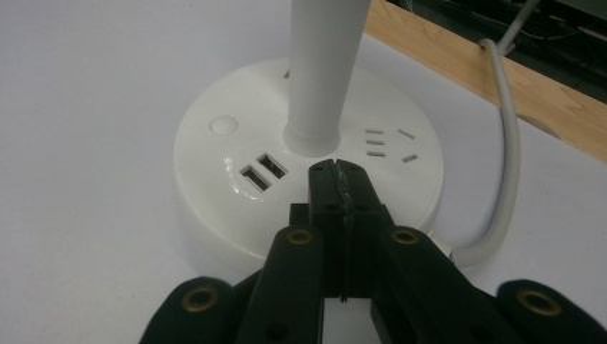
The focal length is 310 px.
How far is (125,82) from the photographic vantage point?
0.620ft

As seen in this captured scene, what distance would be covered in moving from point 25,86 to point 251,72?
138mm

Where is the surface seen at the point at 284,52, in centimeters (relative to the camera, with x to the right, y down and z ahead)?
(-1.3, -8.4, 21.9)

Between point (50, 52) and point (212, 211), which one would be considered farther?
point (50, 52)

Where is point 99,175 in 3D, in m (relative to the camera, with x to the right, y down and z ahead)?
(-0.099, 0.002, 0.150)

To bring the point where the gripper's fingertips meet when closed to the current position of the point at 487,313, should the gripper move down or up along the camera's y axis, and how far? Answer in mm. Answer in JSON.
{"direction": "down", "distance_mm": 17}

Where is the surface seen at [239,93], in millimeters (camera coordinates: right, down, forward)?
(-30, -37, 147)

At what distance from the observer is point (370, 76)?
164 millimetres

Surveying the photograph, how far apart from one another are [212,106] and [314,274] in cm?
10.4

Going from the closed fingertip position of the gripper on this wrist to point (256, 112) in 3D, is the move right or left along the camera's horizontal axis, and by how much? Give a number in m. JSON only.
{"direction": "left", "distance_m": 0.030}

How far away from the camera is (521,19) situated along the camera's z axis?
4.965 ft

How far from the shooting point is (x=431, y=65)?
26.3 cm

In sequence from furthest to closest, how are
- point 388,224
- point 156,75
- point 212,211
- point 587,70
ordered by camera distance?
point 587,70, point 156,75, point 212,211, point 388,224

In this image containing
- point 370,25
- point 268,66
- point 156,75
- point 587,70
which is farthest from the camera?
point 587,70

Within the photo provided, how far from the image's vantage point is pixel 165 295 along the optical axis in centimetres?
12.2

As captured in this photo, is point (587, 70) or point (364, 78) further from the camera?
point (587, 70)

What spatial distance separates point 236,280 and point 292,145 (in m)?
0.059

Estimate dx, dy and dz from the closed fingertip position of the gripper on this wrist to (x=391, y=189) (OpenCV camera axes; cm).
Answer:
(2.6, 0.1, 1.0)

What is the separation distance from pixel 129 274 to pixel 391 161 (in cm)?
11.7

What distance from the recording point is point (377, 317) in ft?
0.243

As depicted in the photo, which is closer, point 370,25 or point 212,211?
point 212,211

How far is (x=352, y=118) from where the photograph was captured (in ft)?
0.469

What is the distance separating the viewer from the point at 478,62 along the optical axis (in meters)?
0.269

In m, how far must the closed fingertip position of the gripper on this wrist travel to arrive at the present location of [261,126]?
0.044

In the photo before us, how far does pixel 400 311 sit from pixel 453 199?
0.362 feet

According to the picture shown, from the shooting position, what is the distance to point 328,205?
0.269ft

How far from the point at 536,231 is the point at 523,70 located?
182 mm
